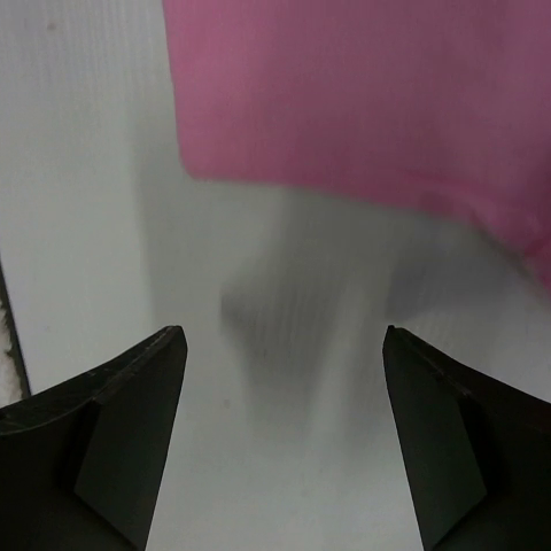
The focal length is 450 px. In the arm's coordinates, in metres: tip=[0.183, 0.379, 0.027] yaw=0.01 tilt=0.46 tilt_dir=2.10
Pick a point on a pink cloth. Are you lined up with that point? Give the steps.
Pink cloth: at (498, 115)
Going straight down, the gripper lands at: (293, 311)
Error right in the image ≈ 0.056 m
Error up in the image ≈ 0.069 m
Image right, in the arm's axes = (cos(yaw), sin(yaw)) = (cos(0.01), sin(0.01)) = (1.000, 0.010)
Image up, in the arm's axes = (-sin(yaw), cos(yaw)) = (-0.010, 1.000)
Move = error right · image right + error up · image up = 0.056 · (1.000, 0.010) + 0.069 · (-0.010, 1.000) = (0.055, 0.070) m
Target = tip + move = (0.183, 0.379) + (0.055, 0.070) = (0.238, 0.449) m
Distance to move = √(0.055² + 0.070²) = 0.089 m
Lined up (within 0.02 m)? 0.089 ≥ 0.02, so no
